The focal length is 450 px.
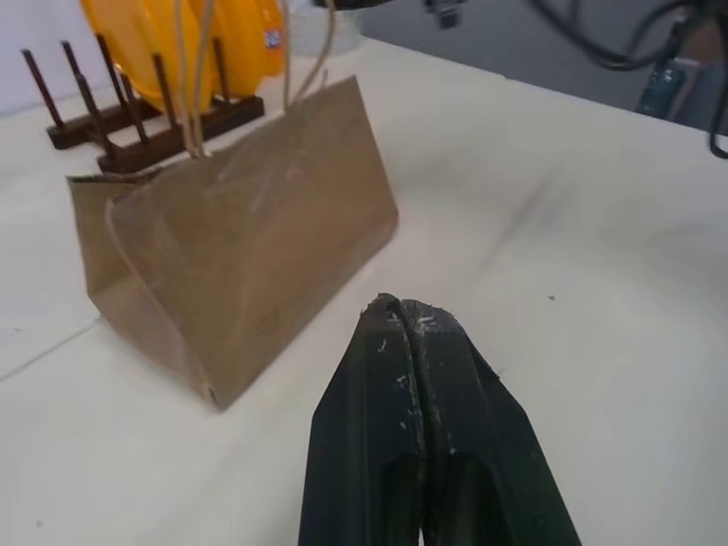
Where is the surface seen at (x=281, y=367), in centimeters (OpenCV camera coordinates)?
(-5.0, 5.6, 27.4)

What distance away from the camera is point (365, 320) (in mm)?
84

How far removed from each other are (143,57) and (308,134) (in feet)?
0.896

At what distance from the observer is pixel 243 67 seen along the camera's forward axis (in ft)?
1.576

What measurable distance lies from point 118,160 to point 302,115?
0.246 metres

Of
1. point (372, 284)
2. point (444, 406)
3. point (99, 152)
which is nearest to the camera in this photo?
point (444, 406)

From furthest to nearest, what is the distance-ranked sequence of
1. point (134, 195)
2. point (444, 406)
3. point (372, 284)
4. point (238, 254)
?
1. point (372, 284)
2. point (238, 254)
3. point (134, 195)
4. point (444, 406)

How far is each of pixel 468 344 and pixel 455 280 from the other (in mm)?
265

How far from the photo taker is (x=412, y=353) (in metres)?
0.074

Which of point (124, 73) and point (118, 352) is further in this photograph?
point (124, 73)

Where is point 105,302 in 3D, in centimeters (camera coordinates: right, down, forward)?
(-16.2, 1.7, 27.8)

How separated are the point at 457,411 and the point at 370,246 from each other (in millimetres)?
285

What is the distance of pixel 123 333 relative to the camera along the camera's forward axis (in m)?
0.274

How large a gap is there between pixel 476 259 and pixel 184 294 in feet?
0.716

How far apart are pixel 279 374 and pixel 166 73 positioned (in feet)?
1.090

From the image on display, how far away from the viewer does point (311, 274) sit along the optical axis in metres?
0.295

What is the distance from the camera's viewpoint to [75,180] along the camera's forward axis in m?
0.221

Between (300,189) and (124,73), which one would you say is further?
(124,73)

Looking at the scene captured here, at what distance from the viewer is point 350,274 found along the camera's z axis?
332mm

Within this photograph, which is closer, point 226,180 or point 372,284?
point 226,180

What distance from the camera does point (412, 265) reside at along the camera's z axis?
0.346 meters

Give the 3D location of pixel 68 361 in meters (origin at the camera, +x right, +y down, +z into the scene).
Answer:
(-0.183, 0.053, 0.275)

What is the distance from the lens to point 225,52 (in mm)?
473
